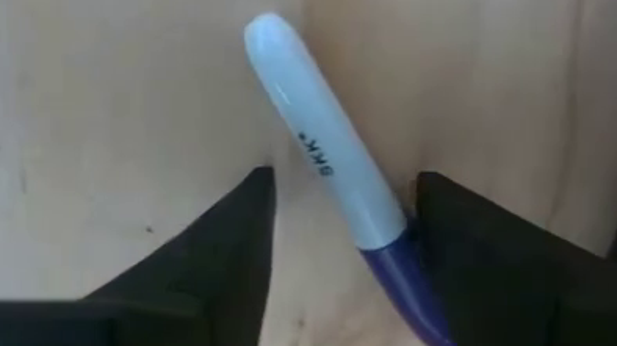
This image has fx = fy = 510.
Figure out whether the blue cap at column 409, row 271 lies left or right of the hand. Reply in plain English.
From the hand's current position, the blue cap at column 409, row 271 is to the right.
